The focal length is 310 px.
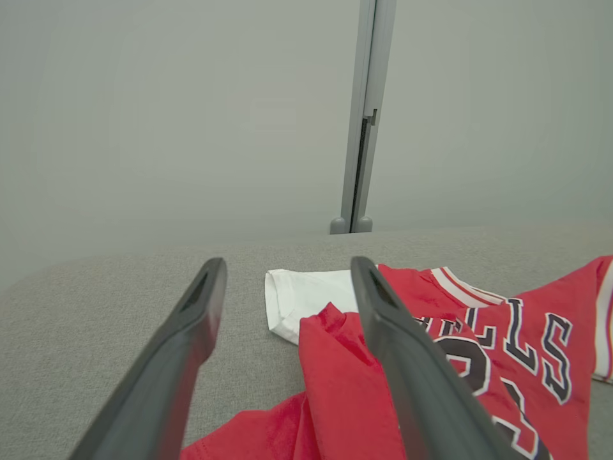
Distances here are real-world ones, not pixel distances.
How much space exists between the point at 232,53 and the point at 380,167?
1.323 feet

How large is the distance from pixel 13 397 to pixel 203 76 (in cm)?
58.1

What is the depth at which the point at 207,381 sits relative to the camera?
0.801ft

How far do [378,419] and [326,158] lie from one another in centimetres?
61.4

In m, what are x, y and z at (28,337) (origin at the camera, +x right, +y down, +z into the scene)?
(-0.275, 0.106, 0.286)

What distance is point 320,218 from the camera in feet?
2.658

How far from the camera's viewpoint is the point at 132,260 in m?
0.421

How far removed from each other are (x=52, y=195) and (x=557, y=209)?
1.318 metres

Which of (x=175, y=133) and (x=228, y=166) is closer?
(x=175, y=133)

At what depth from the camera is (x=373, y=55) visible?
65.3 centimetres

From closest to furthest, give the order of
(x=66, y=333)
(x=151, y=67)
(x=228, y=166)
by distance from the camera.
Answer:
1. (x=66, y=333)
2. (x=151, y=67)
3. (x=228, y=166)

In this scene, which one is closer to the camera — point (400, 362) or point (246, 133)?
point (400, 362)

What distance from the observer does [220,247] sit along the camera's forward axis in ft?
1.483

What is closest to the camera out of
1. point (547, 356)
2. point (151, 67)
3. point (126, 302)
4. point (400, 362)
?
point (400, 362)

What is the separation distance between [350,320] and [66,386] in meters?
0.238

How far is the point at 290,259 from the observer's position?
0.417 metres

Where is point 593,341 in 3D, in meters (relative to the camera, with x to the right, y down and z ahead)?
(0.229, 0.089, 0.244)

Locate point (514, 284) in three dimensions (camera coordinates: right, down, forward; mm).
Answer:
(240, 63, 364)

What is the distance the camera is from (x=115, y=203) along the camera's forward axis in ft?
2.277

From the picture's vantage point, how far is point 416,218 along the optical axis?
85.6 cm

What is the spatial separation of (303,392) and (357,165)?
24.85 inches

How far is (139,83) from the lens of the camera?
1.956 feet

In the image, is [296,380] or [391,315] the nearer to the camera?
[391,315]
